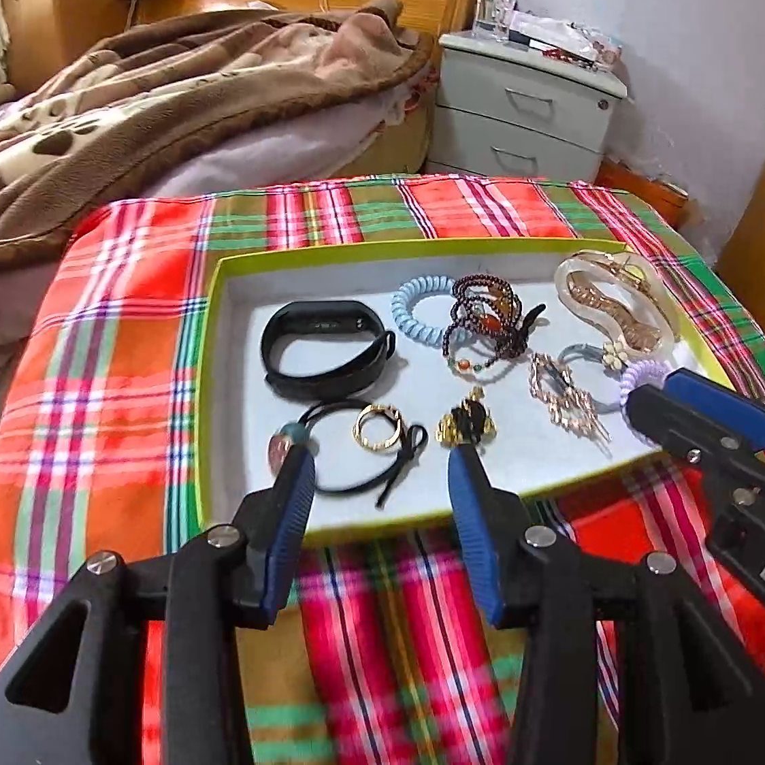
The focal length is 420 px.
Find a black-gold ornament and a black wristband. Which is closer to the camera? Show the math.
Black-gold ornament: at (467, 425), depth ~ 17.8 cm
Black wristband: at (324, 350), depth ~ 21.5 cm
Compare the depths: 17.8 < 21.5
Answer: black-gold ornament
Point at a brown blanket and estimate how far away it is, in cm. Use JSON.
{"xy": [79, 153], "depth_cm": 33.6}
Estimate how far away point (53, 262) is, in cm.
30.6
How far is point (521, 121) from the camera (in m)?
0.746
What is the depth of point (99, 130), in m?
0.505
